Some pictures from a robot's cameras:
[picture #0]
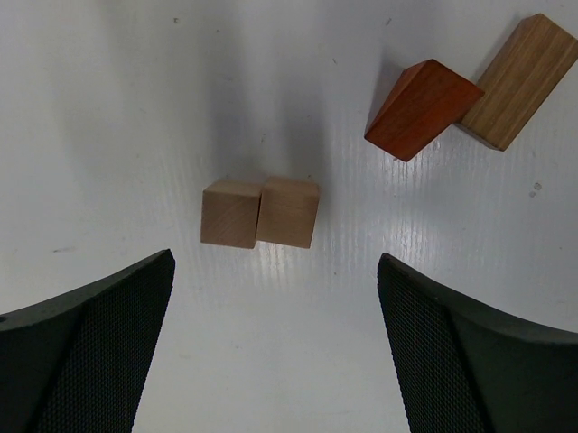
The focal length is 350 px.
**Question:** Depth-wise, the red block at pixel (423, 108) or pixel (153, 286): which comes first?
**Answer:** Pixel (153, 286)

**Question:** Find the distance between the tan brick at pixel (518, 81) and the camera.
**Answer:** 17.3cm

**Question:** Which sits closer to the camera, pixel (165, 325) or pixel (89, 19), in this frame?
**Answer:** Pixel (89, 19)

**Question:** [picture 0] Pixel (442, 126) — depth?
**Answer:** 17.2cm

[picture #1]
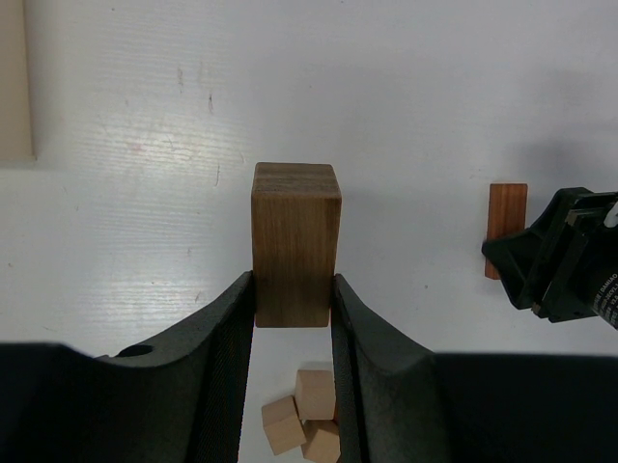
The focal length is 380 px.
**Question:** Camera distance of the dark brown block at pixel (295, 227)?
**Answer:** 12.8cm

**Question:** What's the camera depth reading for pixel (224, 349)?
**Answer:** 9.2cm

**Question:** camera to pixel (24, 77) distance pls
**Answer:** 26.7cm

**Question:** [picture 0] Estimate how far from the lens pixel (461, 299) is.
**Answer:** 9.6cm

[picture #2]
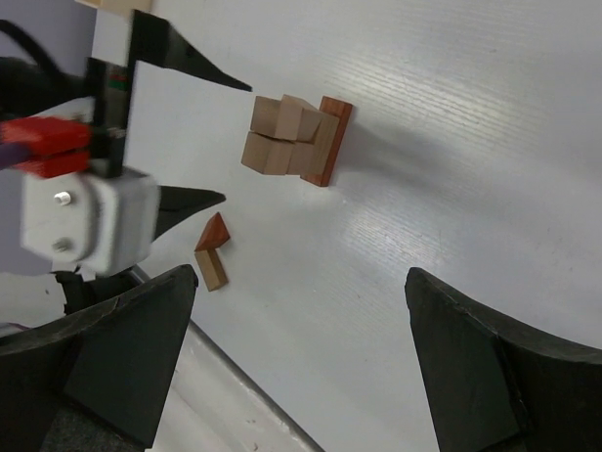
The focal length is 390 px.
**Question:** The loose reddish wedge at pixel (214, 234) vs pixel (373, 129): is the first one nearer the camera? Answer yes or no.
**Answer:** No

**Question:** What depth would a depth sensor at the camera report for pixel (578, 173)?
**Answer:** 27.6cm

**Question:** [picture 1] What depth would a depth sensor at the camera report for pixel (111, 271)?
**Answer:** 30.1cm

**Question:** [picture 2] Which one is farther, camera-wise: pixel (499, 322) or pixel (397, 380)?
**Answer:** Pixel (397, 380)

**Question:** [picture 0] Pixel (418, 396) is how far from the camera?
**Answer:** 10.3cm

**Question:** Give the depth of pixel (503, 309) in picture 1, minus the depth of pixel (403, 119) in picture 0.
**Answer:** 19.5cm

